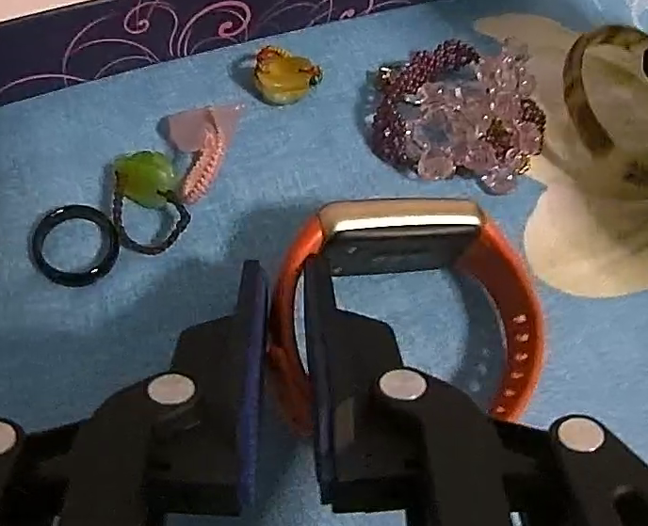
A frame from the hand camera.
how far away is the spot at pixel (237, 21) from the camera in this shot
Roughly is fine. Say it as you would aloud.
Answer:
Seventeen centimetres
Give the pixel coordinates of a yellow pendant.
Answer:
(282, 76)
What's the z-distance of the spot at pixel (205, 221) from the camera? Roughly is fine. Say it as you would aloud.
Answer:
Fifteen centimetres
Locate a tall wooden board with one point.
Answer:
No tall wooden board in this image
